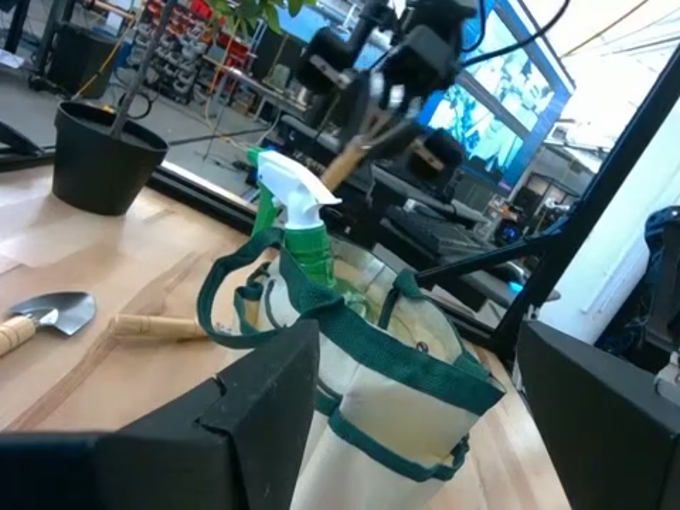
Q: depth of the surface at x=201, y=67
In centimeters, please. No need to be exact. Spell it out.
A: four hundred twenty-four centimetres
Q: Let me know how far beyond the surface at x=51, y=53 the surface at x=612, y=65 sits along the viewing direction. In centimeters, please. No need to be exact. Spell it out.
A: seventy-three centimetres
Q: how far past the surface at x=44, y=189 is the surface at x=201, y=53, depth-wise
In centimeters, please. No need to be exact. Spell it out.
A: three hundred sixty-six centimetres
